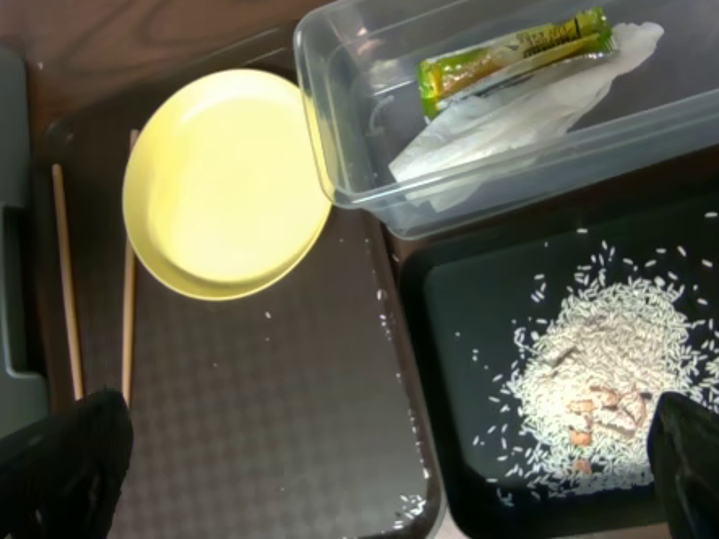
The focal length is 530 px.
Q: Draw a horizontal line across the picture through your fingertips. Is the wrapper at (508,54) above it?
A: Yes
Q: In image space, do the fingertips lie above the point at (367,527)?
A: Yes
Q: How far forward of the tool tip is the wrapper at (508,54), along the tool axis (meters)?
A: 0.316 m
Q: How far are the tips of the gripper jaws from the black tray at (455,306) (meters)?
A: 0.283 m
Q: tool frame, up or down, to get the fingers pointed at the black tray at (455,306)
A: Down
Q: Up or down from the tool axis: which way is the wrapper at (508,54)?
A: Up
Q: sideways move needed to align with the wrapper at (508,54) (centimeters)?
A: Right by 8.5 cm
